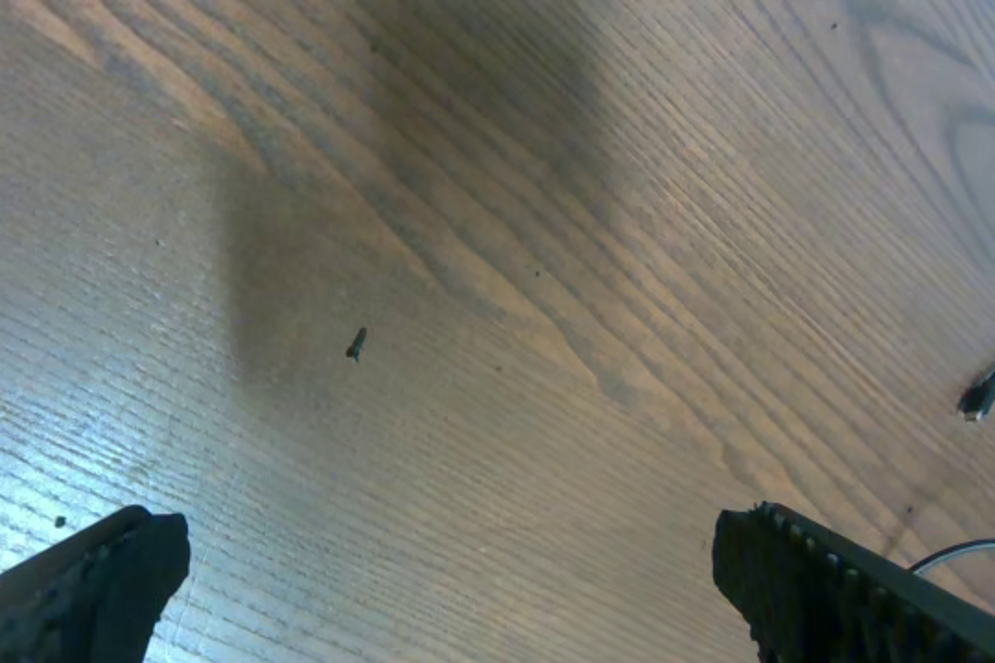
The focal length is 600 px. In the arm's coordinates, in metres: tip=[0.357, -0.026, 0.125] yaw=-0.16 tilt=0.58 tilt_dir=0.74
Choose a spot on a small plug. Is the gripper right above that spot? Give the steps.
Small plug: at (977, 398)
Going straight down, the gripper lands at: (312, 420)
Gap right in the image: about 0.388 m
Gap up in the image: about -0.006 m, after correcting for the viewing angle (in raw pixels, the point is above the landing spot)
Image right, in the arm's axes = (cos(yaw), sin(yaw)) = (cos(-0.16), sin(-0.16)) = (0.987, -0.159)
Image up, in the arm's axes = (-sin(yaw), cos(yaw)) = (0.159, 0.987)
Move = gap right * image right + gap up * image up = 0.388 * (0.987, -0.159) + (-0.006) * (0.159, 0.987) = (0.382, -0.068) m
Target = tip + move = (0.357, -0.026) + (0.382, -0.068) = (0.739, -0.094) m
Length of the move = sqrt(0.382^2 + (-0.068)^2) = 0.388 m
Lined up (within 0.02 m)? 0.388 >= 0.02, so no
